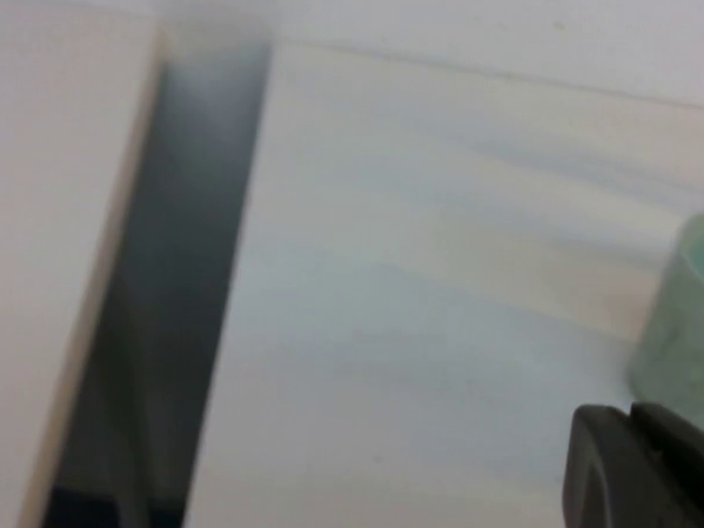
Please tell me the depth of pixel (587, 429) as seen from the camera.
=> 10 cm
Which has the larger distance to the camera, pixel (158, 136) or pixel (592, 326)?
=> pixel (158, 136)
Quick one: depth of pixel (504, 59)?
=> 57 cm
